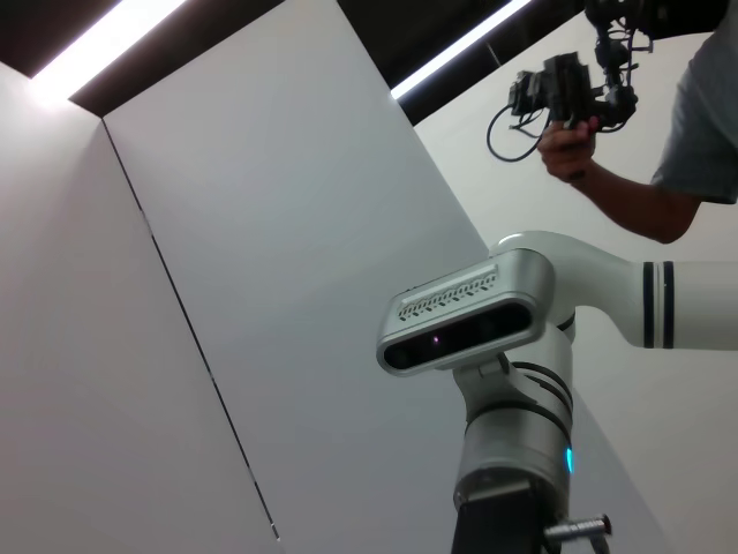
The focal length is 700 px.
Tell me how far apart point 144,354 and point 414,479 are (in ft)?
1.198

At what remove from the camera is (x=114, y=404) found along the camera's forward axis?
0.764 meters

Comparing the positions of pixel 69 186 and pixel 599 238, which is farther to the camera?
pixel 599 238

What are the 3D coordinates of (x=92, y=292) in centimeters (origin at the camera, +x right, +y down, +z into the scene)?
(-32.0, 1.5, 84.2)

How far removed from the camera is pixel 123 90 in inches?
149.91

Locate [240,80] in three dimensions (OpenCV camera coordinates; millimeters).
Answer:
(-182, -301, 1063)

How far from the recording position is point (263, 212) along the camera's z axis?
3.293ft

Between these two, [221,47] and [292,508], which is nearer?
[292,508]

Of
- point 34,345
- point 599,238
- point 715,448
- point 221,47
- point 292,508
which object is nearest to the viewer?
point 34,345

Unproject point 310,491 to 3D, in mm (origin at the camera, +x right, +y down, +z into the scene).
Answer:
(-65, 270, 902)

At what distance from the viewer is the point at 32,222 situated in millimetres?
812

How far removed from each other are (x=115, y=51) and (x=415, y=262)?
2.544m

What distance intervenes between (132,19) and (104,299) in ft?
7.922

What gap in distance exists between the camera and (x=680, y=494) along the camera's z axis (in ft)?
7.693

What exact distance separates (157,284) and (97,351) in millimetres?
217

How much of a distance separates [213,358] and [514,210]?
2.302 m

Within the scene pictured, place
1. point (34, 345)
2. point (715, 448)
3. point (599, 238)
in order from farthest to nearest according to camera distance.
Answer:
point (599, 238)
point (715, 448)
point (34, 345)

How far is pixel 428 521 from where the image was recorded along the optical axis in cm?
85.4

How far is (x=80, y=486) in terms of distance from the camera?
2.144ft

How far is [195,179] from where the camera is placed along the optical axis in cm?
105.0

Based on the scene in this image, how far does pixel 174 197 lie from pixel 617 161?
2398mm

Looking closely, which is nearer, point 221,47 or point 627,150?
point 221,47

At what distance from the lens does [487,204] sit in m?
3.131
